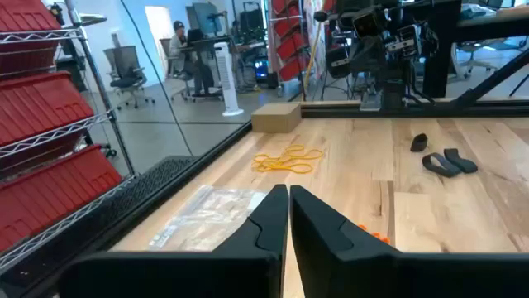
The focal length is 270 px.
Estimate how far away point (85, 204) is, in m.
1.118
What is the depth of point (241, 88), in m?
4.647
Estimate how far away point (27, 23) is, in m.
0.924
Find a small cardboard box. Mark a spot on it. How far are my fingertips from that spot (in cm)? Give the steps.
Where the fingertips would meet: pixel (291, 198), depth ≈ 11.0 cm
Small cardboard box: pixel (276, 118), depth ≈ 68.3 cm
Forward = object depth - fingertip depth = 68.3 - 11.0 = 57.3 cm
Right of the fingertips ≈ 1.5 cm
Down from the fingertips ≈ -10.2 cm
Straight-line distance = sqrt(forward^2 + right^2 + down^2) = sqrt(57.3^2 + 1.5^2 + (-10.2)^2) = 58.2 cm
